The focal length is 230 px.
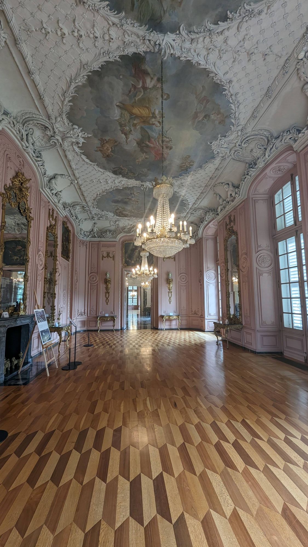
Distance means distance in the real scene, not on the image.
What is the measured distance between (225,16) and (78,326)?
34.2 ft

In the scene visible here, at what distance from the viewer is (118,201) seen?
8820 mm

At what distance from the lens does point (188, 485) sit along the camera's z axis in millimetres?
1724

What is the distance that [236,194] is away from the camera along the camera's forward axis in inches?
270

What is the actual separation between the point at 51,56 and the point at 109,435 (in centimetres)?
521

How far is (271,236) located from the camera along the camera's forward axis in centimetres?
619

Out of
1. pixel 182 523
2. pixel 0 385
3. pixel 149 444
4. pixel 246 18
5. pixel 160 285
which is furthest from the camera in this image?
pixel 160 285

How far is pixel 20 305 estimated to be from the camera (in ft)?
15.7

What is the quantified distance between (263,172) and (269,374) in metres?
4.65

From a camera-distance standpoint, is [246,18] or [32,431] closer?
[32,431]

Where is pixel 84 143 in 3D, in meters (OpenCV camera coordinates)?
(-1.66, -3.12, 5.48)

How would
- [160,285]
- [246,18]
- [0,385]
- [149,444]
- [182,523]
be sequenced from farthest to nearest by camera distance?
1. [160,285]
2. [0,385]
3. [246,18]
4. [149,444]
5. [182,523]

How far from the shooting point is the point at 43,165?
5738 millimetres

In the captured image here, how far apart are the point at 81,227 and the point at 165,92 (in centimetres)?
739

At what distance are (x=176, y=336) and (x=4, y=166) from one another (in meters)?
7.56

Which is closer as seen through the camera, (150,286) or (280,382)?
(280,382)

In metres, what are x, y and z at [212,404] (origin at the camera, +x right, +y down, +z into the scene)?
(0.78, 1.75, 3.07)

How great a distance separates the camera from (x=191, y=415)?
9.04ft

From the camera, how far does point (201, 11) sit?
9.77ft

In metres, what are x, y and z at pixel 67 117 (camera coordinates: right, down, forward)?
(-1.76, -3.17, 4.64)

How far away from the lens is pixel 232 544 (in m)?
1.29

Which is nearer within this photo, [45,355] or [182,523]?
[182,523]

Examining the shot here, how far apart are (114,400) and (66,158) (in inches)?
225
